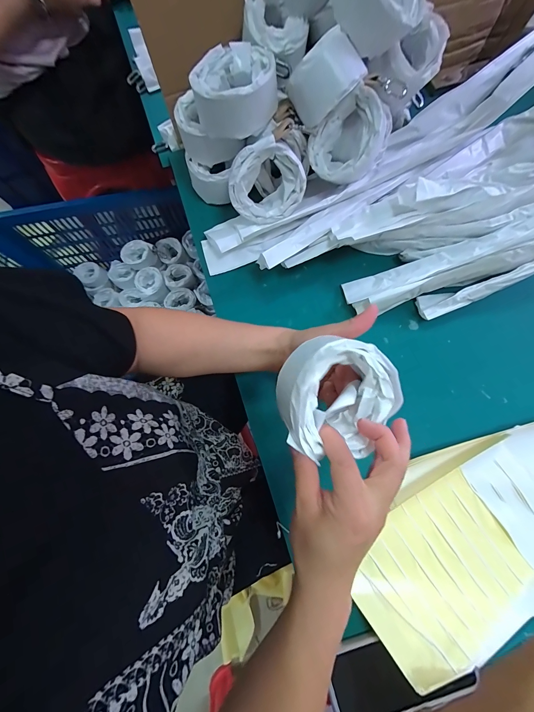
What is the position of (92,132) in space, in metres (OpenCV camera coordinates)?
(-0.422, -0.540, 0.690)

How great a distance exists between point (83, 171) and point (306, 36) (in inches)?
28.93

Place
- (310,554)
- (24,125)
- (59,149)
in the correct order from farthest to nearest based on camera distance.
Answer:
(59,149) → (24,125) → (310,554)

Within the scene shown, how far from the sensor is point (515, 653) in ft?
1.134

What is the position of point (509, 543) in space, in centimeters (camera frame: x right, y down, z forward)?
(31.1, 24.0, 36.6)

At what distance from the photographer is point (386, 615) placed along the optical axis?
34.7cm

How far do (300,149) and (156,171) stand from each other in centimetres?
59.8

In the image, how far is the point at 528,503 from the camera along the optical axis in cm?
37.2

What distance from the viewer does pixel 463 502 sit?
0.376m

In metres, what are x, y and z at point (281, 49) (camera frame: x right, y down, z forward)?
(0.018, -0.370, 0.344)

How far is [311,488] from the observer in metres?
0.222

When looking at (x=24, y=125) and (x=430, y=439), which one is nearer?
(x=430, y=439)

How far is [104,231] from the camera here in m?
0.966

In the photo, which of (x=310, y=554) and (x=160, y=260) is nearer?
(x=310, y=554)

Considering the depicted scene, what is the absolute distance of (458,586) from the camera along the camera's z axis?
35.2cm

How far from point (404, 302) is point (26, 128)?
0.899 m

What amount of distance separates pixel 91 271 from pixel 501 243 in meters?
1.205

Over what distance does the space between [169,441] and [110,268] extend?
1.055m

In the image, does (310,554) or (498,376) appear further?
(498,376)

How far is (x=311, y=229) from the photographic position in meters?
0.389

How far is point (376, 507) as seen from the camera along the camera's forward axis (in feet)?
0.676

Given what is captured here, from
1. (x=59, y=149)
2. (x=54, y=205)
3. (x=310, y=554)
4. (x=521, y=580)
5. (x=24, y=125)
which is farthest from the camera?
(x=54, y=205)

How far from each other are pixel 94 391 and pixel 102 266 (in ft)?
3.663
